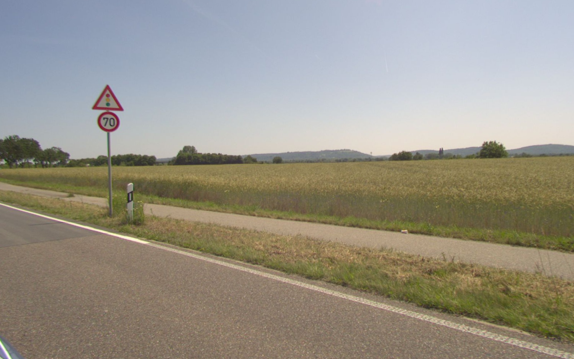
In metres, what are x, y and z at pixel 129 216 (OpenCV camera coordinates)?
(-4.73, 1.08, 11.84)

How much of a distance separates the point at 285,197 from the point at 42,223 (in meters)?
8.42

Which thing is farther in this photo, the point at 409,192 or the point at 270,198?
the point at 270,198

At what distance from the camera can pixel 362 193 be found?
13.9m

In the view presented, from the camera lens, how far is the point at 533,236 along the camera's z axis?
339 inches

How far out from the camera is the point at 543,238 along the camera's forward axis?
8497mm

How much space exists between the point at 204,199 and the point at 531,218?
14.1 meters

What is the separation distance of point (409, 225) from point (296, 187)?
6.48m

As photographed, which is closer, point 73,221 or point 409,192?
point 73,221

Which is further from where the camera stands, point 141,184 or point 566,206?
point 141,184

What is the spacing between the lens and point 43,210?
1427cm

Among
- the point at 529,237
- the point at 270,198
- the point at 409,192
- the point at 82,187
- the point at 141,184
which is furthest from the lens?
the point at 82,187

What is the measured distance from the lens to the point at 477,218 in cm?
1055

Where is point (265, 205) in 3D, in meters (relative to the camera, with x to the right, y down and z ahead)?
(-0.86, 1.06, 16.16)

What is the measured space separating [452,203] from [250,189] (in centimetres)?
911

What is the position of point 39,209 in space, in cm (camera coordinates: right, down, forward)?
(-944, 109, 1521)

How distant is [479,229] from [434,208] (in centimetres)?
238

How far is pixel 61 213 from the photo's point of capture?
1301 centimetres

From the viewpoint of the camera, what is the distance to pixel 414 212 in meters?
12.5

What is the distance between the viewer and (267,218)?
13758 millimetres

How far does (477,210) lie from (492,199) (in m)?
0.95

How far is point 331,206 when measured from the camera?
45.6 feet

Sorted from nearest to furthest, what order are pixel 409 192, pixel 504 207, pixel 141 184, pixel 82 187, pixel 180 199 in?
pixel 504 207, pixel 409 192, pixel 180 199, pixel 141 184, pixel 82 187
